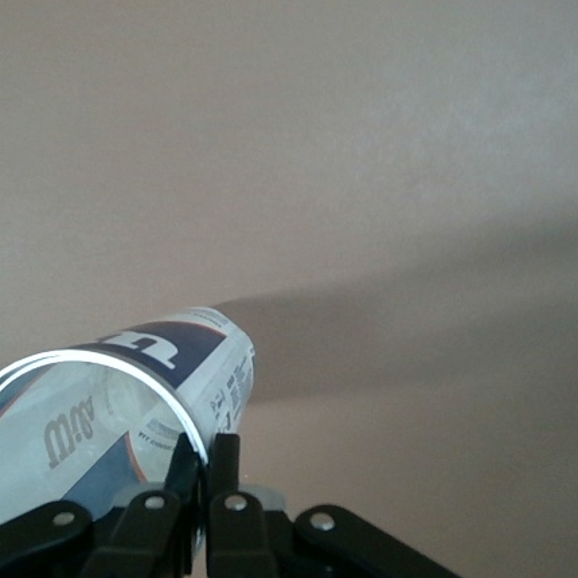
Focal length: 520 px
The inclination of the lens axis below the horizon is 82°.
